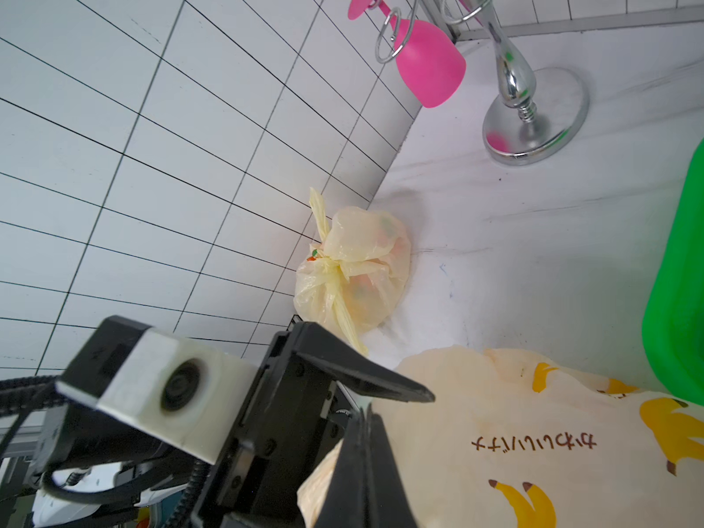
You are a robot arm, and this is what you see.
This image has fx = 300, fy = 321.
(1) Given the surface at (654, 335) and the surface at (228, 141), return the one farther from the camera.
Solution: The surface at (228, 141)
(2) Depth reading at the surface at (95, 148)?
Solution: 17.2 in
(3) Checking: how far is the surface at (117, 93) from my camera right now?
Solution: 16.7 in
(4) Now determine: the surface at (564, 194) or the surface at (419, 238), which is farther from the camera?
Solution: The surface at (419, 238)
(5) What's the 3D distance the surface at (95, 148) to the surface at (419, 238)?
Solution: 20.7 in
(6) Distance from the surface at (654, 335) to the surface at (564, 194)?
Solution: 9.0 in
